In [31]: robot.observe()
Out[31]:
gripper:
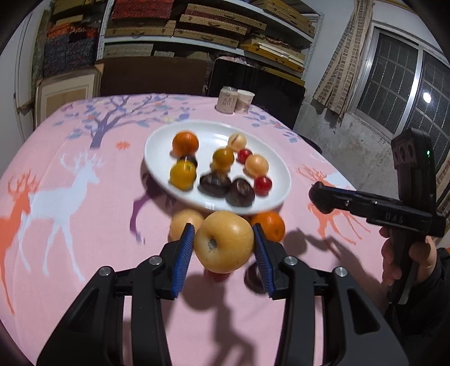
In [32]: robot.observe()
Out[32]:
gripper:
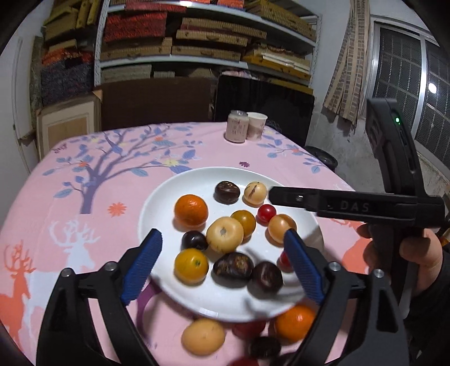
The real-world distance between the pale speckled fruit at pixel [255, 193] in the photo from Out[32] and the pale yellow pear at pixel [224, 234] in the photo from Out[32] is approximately 0.11 m.
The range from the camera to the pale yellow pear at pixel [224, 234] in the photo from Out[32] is 0.19 m.
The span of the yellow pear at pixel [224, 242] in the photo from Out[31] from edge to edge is 0.04 m.
